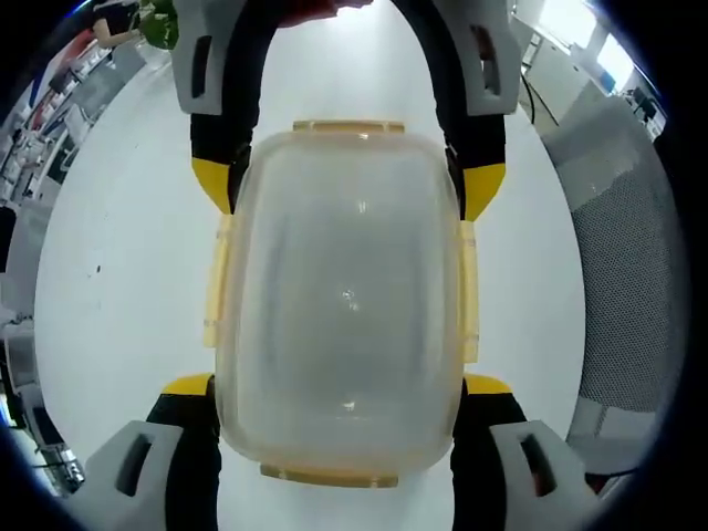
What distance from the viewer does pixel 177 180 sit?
0.20 m

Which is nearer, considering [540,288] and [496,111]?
[496,111]

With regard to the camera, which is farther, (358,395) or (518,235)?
(518,235)

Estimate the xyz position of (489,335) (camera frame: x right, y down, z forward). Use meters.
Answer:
(0.107, 0.051, 0.149)

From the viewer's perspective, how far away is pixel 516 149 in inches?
7.47

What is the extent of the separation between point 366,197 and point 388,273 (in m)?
0.05

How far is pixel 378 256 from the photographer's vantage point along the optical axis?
15.1 centimetres

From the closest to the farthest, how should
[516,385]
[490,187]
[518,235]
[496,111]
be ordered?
[496,111] < [490,187] < [516,385] < [518,235]

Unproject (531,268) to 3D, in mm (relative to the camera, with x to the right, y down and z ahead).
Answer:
(161, 0, 159)

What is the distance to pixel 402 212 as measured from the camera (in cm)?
15.4

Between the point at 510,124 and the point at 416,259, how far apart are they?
0.24m

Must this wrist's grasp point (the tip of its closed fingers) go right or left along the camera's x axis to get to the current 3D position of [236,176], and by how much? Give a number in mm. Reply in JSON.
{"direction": "left", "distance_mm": 50}

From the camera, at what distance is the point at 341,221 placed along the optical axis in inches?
6.09

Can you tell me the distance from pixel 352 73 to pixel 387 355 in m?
0.32

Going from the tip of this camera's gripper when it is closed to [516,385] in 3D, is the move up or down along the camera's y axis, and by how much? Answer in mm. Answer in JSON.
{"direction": "down", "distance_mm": 46}

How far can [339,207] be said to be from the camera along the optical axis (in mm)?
156

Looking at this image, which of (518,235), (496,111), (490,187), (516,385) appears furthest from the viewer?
(518,235)

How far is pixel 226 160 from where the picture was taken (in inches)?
3.30

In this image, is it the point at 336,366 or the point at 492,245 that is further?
the point at 492,245

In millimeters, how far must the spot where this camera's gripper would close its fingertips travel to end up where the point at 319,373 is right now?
28

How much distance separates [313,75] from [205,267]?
0.26 metres

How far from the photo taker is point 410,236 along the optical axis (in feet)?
0.50

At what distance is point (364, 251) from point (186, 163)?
0.749 feet

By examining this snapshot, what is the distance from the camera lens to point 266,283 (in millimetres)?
143

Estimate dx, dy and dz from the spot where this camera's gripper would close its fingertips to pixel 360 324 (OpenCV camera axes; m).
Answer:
(0.010, -0.015, 0.021)

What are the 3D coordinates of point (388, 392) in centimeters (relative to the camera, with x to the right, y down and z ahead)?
(2.7, 8.2, 13.9)

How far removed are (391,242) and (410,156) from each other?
0.07 metres
